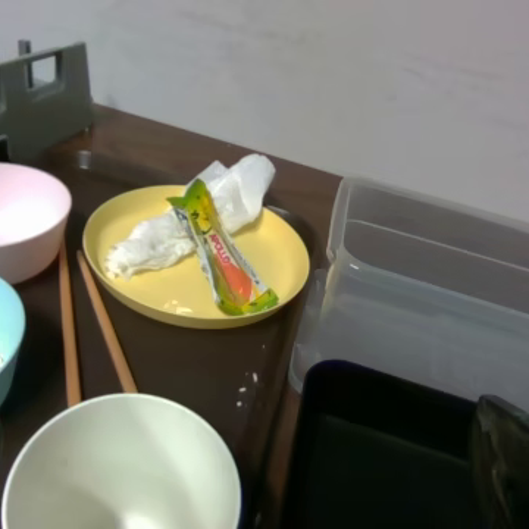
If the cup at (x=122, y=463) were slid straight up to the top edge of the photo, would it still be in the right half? no
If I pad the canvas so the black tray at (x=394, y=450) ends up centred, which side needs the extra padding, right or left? right
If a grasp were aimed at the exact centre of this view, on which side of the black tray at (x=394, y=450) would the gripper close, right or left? left
